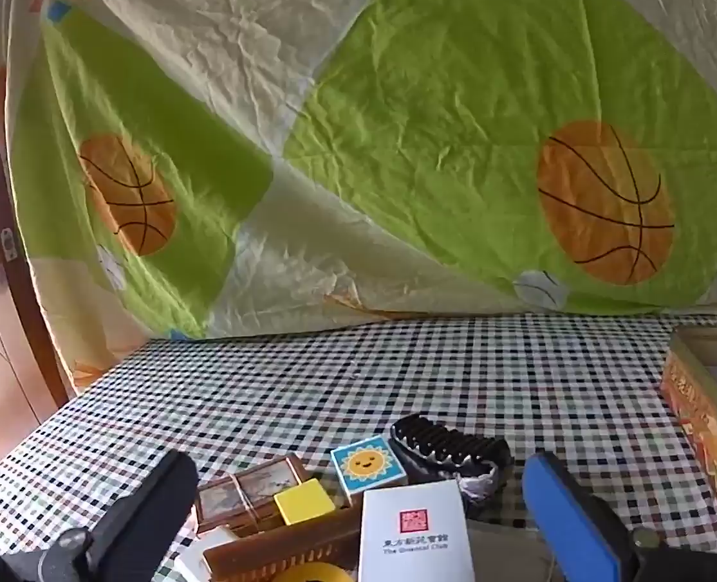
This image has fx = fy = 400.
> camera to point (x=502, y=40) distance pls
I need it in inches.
11.2 in from the camera.
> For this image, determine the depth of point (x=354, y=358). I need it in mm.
That's 374 mm.
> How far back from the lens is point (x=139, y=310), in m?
0.460 m or so.
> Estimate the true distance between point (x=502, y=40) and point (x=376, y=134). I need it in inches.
Just about 5.9 in.
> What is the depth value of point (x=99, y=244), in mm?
Around 434 mm.
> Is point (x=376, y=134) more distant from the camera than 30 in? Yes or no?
no
